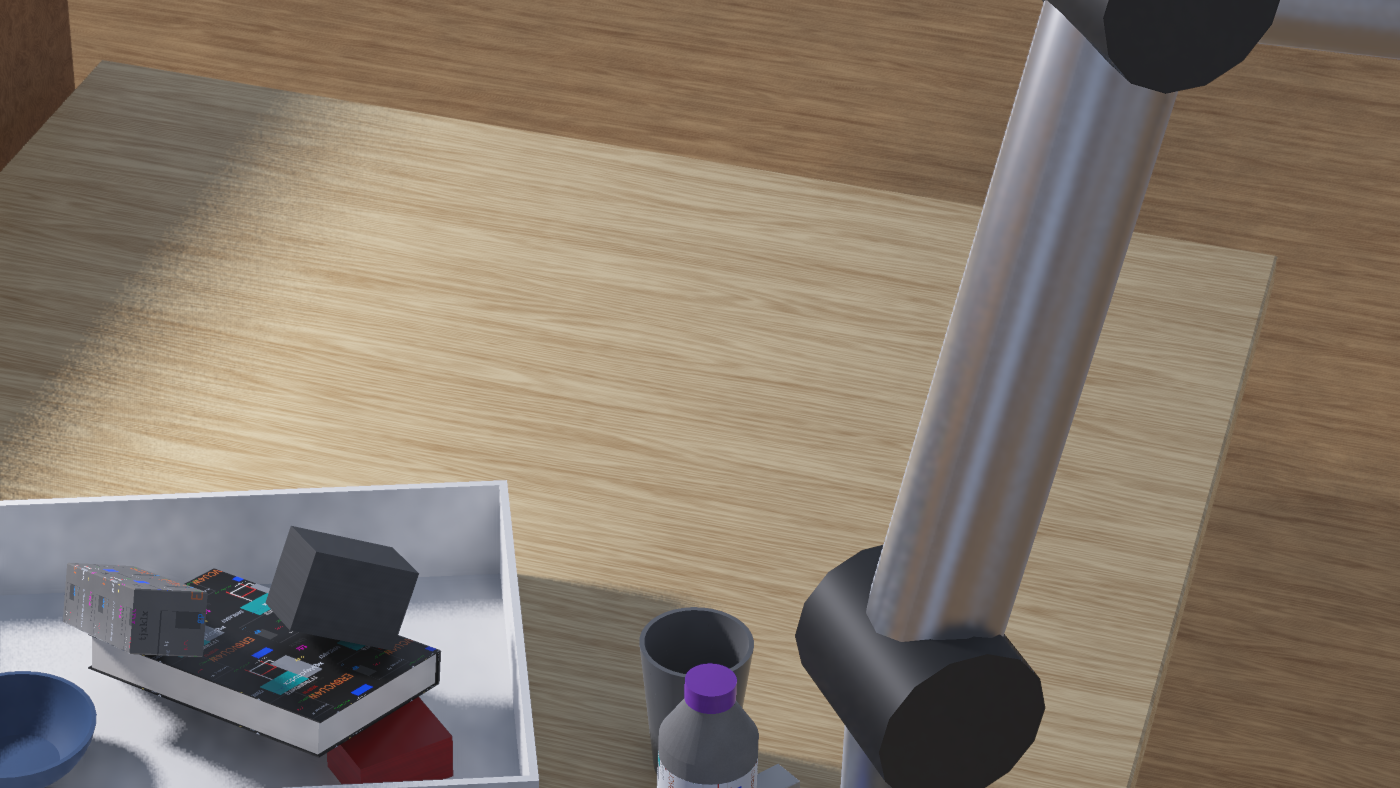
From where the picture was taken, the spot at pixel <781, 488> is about 2.36 meters away.
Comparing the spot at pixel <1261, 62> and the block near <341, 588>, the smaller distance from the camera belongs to the block near <341, 588>.
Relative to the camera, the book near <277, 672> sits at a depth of 2.08 meters.
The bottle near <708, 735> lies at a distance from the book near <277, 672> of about 0.28 meters.
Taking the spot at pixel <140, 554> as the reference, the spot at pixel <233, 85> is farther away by 0.58 meters.
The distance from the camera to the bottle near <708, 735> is 1.97 meters.
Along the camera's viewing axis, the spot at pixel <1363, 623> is 3.27 meters out.
